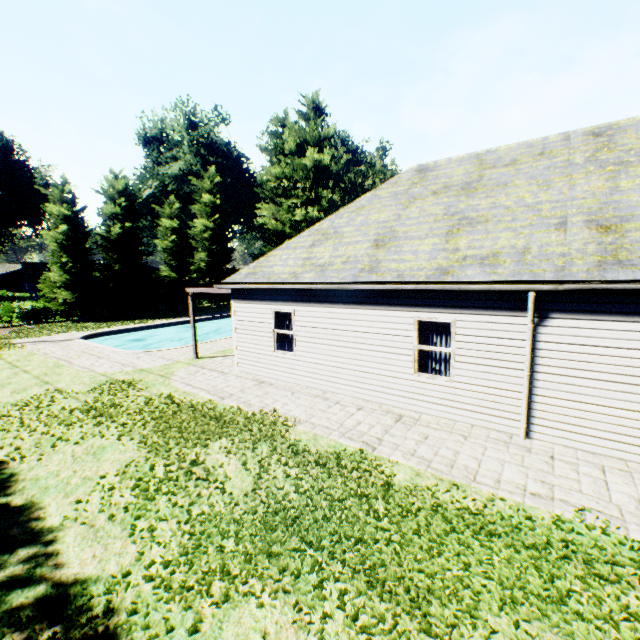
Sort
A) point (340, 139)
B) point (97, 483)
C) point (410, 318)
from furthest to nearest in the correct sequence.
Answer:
1. point (340, 139)
2. point (410, 318)
3. point (97, 483)

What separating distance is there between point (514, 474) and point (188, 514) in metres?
5.64

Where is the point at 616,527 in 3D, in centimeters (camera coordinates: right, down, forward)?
(419, 293, 452)

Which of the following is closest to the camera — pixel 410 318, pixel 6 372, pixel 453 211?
pixel 410 318

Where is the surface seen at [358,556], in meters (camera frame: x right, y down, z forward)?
(0.50, 3.09, 4.18)

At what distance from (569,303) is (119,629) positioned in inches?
333

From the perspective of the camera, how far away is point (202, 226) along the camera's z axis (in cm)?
3806

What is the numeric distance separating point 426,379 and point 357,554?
488cm

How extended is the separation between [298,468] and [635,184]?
958 centimetres

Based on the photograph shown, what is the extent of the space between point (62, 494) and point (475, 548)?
261 inches

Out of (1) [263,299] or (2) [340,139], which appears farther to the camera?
(2) [340,139]

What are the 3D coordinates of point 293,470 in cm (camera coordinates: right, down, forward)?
(-50, 286, 608)

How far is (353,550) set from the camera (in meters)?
4.29

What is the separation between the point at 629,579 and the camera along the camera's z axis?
12.5ft

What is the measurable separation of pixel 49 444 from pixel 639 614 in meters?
10.2

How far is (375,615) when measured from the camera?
3416 millimetres

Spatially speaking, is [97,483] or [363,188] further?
[363,188]

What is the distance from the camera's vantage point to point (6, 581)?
3.95 m

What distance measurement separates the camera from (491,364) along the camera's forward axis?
23.9ft

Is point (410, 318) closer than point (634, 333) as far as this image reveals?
No

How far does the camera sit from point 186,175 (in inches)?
1614

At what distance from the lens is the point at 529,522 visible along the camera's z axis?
4699 mm

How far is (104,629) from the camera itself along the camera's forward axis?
130 inches
